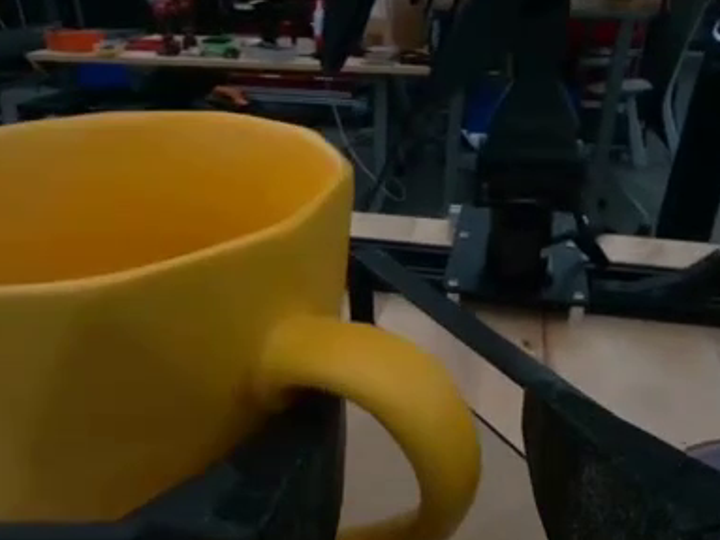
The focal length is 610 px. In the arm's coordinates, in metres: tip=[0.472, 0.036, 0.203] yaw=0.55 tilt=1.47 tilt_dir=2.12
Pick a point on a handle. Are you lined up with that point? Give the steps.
Handle: pixel (344, 358)
Going straight down, the gripper lands: below the image
Offset right in the image ≈ -0.016 m
Offset up in the image ≈ -0.017 m (measured parallel to the ground, though from here the point appears above the landing spot)
Image right, in the arm's axes = (cos(yaw), sin(yaw)) = (cos(0.55), sin(0.55)) = (0.853, 0.523)
Image up, in the arm's axes = (-sin(yaw), cos(yaw)) = (-0.523, 0.853)
Move = offset right × image right + offset up × image up = -0.016 × (0.853, 0.523) + (-0.017) × (-0.523, 0.853) = (-0.005, -0.023) m
New position = tip + move = (0.472, 0.036) + (-0.005, -0.023) = (0.467, 0.013) m
Distance to move = √((-0.005)² + (-0.023)²) = 0.024 m
Lined up (within 0.02 m)? 0.024 ≥ 0.02, so no
